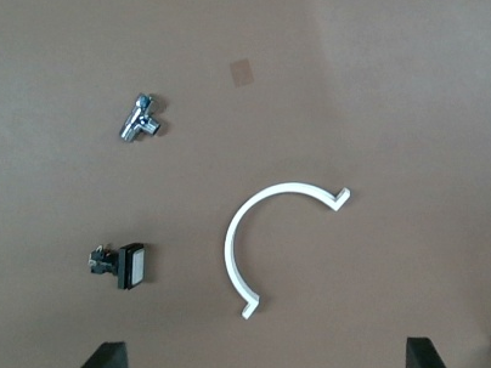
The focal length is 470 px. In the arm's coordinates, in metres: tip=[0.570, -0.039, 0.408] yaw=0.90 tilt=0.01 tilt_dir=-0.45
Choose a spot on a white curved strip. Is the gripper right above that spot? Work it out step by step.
White curved strip: pixel (312, 191)
Going straight down, the gripper lands at: (290, 191)
Offset right in the image: about 0.027 m
Offset up in the image: about 0.001 m
Image right, in the arm's axes = (cos(yaw), sin(yaw)) = (cos(0.90), sin(0.90)) = (0.622, 0.783)
Image up, in the arm's axes = (-sin(yaw), cos(yaw)) = (-0.783, 0.622)
Move = offset right * image right + offset up * image up = 0.027 * (0.622, 0.783) + 0.001 * (-0.783, 0.622) = (0.016, 0.022) m
Target = tip + move = (0.570, -0.039) + (0.016, 0.022) = (0.586, -0.017) m
Distance to move = sqrt(0.016^2 + 0.022^2) = 0.027 m
Lined up (within 0.02 m)? 0.027 >= 0.02, so no
